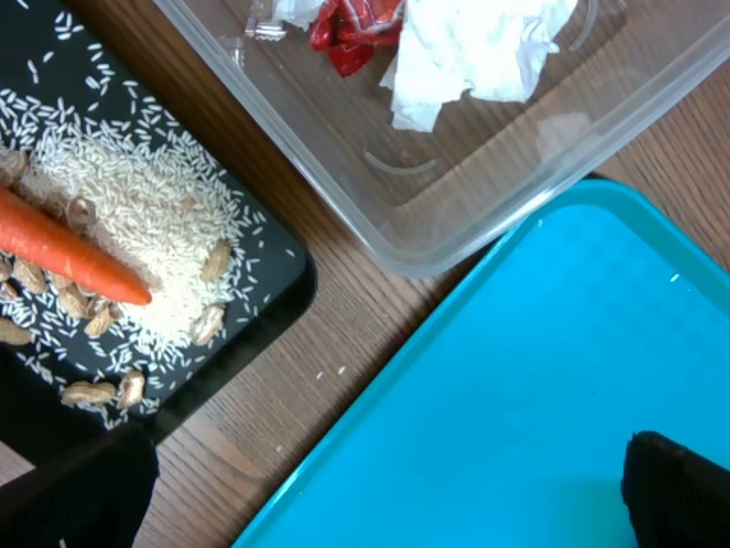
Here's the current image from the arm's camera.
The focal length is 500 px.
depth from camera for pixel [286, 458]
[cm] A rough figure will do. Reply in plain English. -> Along the camera's viewing axis, pixel [286, 458] is 31 centimeters out.
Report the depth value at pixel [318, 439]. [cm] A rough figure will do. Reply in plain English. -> The estimated depth of pixel [318, 439] from the camera is 31 centimeters.
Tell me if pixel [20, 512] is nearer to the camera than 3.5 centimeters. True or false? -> False.
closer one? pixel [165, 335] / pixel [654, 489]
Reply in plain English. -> The nearer to the camera, of pixel [165, 335] and pixel [654, 489], is pixel [654, 489].
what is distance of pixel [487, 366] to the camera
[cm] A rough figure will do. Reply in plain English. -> The picture puts pixel [487, 366] at a depth of 29 centimeters.
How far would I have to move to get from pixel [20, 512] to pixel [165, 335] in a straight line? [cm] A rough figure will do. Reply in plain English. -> Pixel [165, 335] lies at a distance from pixel [20, 512] of about 23 centimeters.
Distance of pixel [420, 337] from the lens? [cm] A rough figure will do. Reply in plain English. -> The range from the camera to pixel [420, 337] is 29 centimeters.
